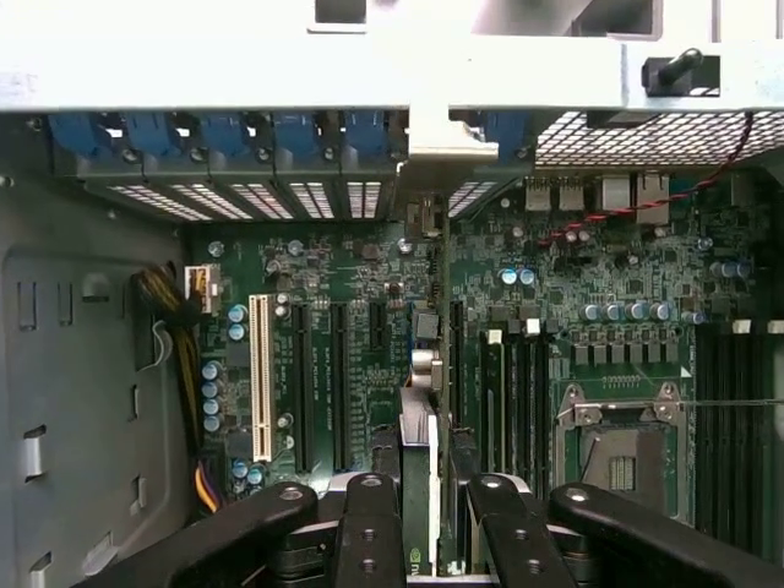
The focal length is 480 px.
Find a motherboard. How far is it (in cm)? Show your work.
Location: (578, 327)
Opposite edges: (202, 358), (752, 358)
Size in the image = 752 - 202 = 550 px
Real size ~ 30.6 cm
Distance = focal length * real size / size in the image = 480 * 30.6 / 550 = 26.7 cm
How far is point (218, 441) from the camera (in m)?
0.255
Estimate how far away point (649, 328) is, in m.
0.269
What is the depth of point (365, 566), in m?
0.075
